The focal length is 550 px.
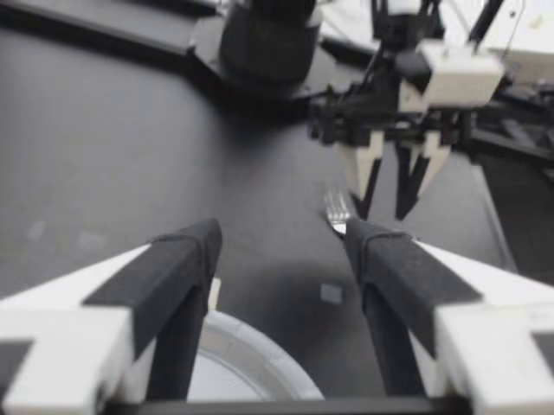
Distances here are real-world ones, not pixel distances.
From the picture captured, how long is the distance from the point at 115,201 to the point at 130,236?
4.4 centimetres

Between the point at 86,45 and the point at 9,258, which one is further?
the point at 86,45

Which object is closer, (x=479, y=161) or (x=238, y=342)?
(x=238, y=342)

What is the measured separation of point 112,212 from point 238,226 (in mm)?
114

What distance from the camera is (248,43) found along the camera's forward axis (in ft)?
2.048

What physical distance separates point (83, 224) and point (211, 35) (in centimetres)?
33.9

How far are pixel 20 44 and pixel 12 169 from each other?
0.218 meters

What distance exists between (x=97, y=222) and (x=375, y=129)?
0.249 m

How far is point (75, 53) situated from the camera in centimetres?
65.0

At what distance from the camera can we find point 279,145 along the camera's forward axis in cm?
62.7

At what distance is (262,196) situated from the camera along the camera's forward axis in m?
0.558

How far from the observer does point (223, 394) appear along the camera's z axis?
0.393 meters

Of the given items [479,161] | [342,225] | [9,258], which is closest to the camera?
[9,258]

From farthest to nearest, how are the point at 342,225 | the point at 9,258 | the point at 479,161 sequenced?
the point at 479,161
the point at 342,225
the point at 9,258

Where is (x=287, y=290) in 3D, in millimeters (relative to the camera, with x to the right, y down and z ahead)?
(-6, 75, 478)

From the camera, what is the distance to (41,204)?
1.554 ft

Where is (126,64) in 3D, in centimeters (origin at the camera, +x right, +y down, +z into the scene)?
(-20.0, -16.8, 66.1)

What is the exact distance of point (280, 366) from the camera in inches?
16.58

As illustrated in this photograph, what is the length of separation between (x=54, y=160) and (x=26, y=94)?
108mm

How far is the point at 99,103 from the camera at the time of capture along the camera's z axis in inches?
23.44

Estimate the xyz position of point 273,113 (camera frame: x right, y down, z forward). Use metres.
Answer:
(-0.025, -0.111, 0.671)

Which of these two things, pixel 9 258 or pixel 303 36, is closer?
pixel 9 258

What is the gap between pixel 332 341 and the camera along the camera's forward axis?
453mm
